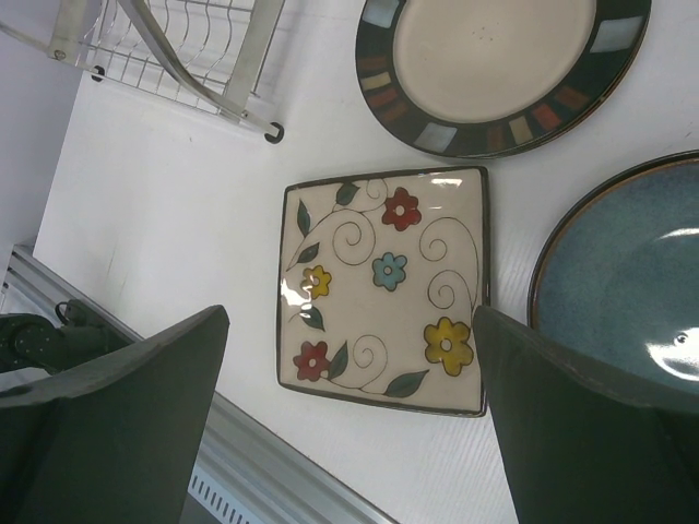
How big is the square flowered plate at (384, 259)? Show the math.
Real size ≈ 21.5 cm
Edges: (379, 405), (387, 173)
Size in pixels = sqrt((387 - 379)^2 + (405 - 173)^2) = 232 px
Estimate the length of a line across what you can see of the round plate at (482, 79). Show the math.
Real size ≈ 20.4 cm
Edges: (358, 78), (620, 78)
Size in pixels = 620 - 358 = 262 px
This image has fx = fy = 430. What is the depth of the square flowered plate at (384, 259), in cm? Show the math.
Distance = focal length * real size / size in pixels = 430 * 21.5 / 232 = 39.8 cm
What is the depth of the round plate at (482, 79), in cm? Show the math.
Distance = focal length * real size / size in pixels = 430 * 20.4 / 262 = 33.5 cm
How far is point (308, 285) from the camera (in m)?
0.441
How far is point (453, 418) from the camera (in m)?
0.374
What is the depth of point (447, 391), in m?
0.366
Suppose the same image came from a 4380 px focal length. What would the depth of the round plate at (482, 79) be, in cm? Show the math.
Distance = focal length * real size / size in pixels = 4380 * 20.4 / 262 = 341.0 cm
